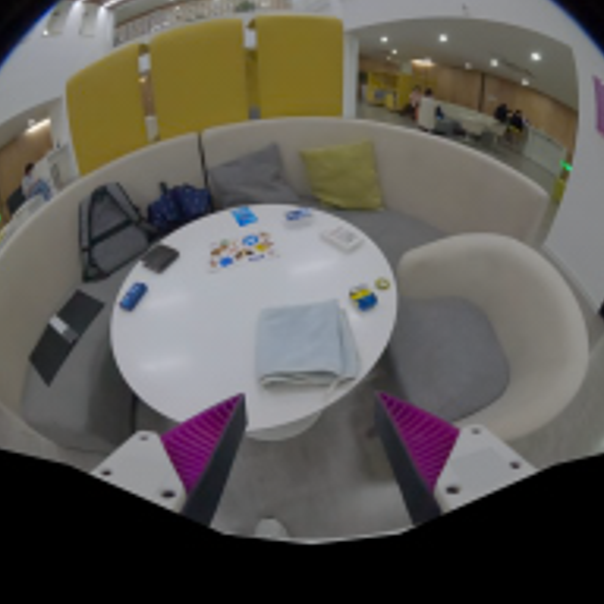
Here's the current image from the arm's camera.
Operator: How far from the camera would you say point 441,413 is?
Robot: 65.6 cm
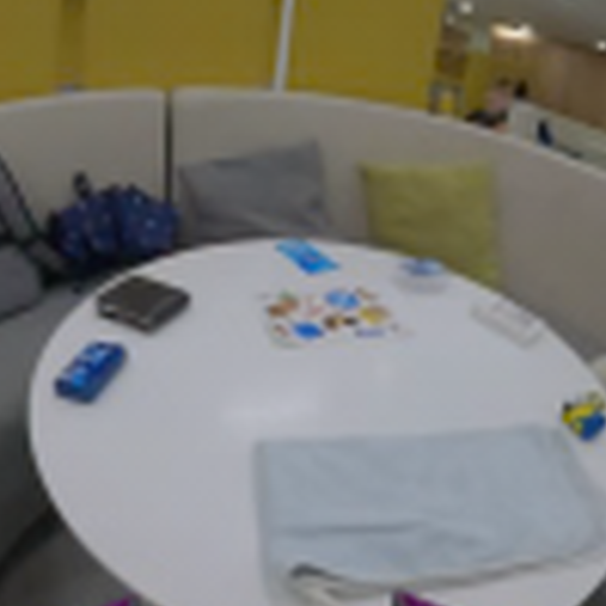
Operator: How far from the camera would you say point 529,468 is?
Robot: 55.0 cm
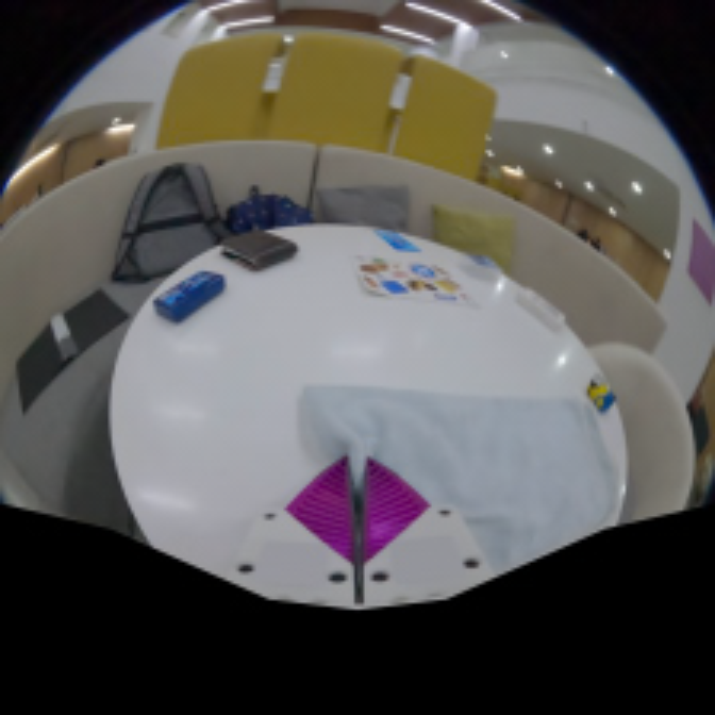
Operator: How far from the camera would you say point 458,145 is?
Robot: 112.0 cm
